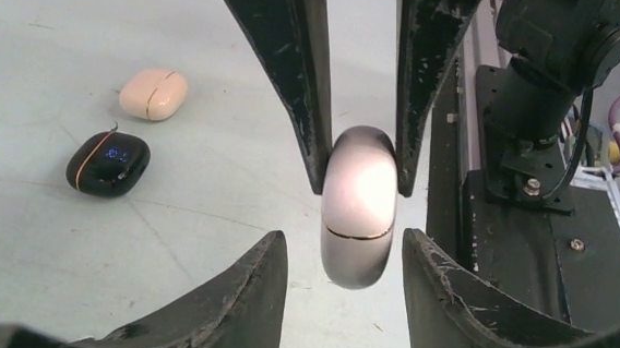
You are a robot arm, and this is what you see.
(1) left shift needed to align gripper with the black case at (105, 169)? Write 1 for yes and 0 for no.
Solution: 1
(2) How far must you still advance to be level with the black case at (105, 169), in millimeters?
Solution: around 121 millimeters
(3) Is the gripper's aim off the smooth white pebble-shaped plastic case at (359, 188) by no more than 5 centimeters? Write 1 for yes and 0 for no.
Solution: 1
